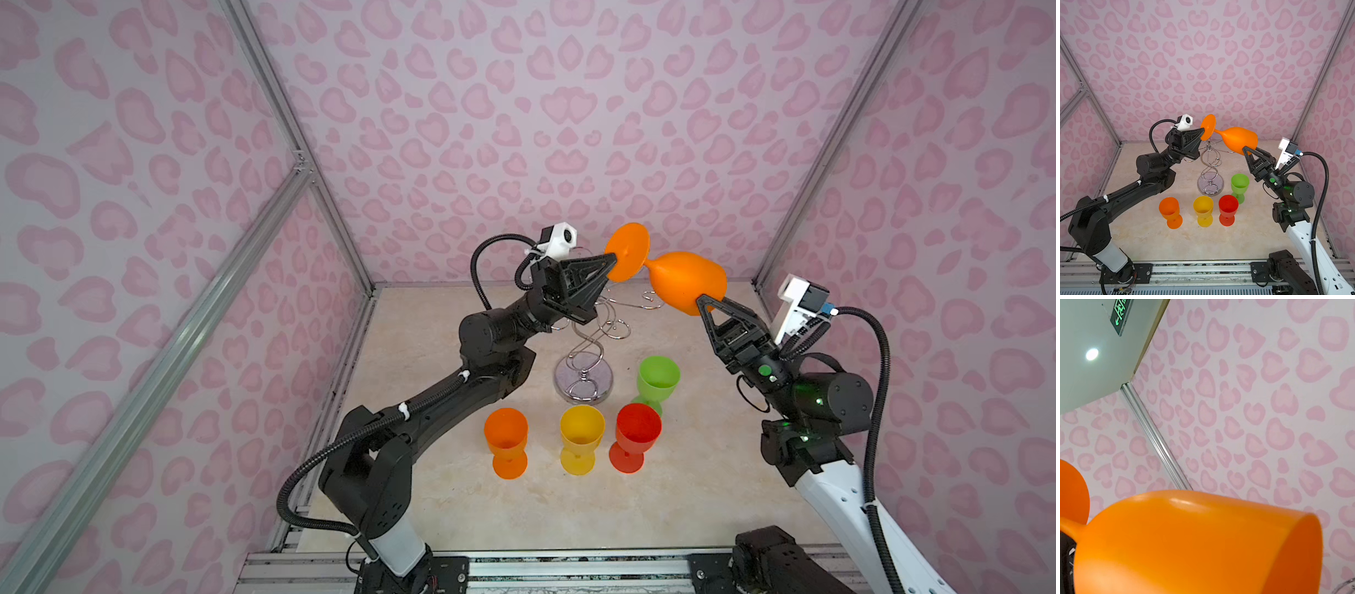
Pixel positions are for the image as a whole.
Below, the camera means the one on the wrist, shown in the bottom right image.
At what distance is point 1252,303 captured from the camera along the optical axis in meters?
0.648

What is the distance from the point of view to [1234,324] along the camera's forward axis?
27.31 inches

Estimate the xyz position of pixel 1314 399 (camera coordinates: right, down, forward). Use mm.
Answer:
(199, -82, 625)

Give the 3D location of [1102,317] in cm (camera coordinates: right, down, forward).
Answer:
(-87.5, -98.4, 235.0)

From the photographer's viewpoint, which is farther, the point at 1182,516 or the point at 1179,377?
the point at 1179,377

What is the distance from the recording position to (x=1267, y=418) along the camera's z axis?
2.334 ft

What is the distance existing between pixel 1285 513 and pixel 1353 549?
0.660 metres

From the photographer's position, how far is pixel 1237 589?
7.1 cm

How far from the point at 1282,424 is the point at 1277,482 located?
0.139 m

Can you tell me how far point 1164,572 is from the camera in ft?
0.264

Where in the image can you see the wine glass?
(1189, 576)

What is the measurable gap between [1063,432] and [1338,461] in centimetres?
76.3

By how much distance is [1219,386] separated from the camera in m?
0.777

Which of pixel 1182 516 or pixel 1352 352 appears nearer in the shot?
pixel 1182 516

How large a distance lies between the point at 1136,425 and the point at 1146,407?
0.068 m

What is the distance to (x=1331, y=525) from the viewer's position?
68.2cm

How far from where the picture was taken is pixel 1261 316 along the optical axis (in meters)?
0.644

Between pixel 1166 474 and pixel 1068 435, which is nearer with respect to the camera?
pixel 1068 435
